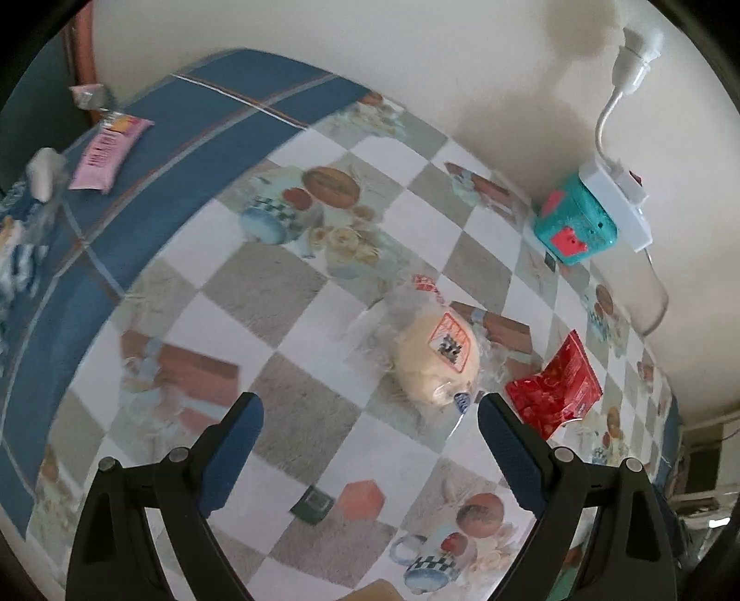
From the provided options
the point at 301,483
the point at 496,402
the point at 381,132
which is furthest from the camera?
the point at 381,132

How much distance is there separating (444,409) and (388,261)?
4.58 inches

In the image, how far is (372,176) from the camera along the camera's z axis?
23.5 centimetres

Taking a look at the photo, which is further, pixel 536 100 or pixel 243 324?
pixel 536 100

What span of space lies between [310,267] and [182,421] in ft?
0.438

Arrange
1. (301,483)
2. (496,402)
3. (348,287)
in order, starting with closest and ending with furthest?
(496,402)
(301,483)
(348,287)

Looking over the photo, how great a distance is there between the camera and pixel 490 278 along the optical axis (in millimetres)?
240

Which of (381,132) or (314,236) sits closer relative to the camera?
(314,236)

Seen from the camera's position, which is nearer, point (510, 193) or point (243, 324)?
point (243, 324)

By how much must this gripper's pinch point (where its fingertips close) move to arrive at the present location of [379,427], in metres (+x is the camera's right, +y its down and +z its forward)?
(0.007, 0.036, 0.042)

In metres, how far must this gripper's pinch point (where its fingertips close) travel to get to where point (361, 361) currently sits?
0.053

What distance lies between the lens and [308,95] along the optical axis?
0.255m

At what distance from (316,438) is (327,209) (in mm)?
166

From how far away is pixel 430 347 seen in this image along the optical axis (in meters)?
0.151

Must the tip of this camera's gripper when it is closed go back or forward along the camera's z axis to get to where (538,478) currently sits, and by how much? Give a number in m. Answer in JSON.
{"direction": "back", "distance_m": 0.071}

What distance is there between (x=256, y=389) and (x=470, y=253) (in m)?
0.206

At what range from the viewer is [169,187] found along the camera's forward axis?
17.6 cm

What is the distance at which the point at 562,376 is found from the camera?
190 mm

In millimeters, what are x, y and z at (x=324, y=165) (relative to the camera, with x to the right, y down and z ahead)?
(-39, -135, 224)

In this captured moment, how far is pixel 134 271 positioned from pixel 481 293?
0.910 feet

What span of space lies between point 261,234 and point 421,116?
0.861 feet

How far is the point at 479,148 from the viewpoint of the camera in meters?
0.295

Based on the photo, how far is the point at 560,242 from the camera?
26.8 centimetres

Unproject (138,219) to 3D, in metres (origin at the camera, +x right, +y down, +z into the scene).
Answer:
(-0.184, -0.078, 0.160)

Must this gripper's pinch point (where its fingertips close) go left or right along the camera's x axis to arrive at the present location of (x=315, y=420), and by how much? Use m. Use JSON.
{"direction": "left", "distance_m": 0.032}

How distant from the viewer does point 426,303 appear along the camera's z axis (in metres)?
0.159

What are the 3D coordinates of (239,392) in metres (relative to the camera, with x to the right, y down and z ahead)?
(-0.078, 0.045, 0.155)
